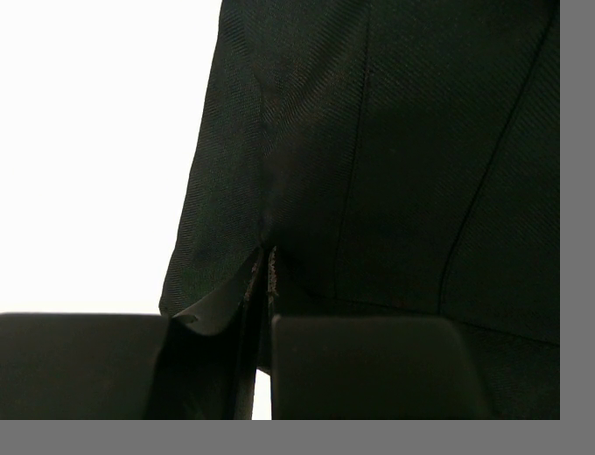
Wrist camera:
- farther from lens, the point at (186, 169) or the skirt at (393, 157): point at (186, 169)
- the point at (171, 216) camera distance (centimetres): 15.9
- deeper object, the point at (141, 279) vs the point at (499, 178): point at (141, 279)
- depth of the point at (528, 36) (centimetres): 9.6
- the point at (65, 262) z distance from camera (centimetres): 18.7
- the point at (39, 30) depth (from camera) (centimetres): 14.0
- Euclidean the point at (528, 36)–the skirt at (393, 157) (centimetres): 4.9
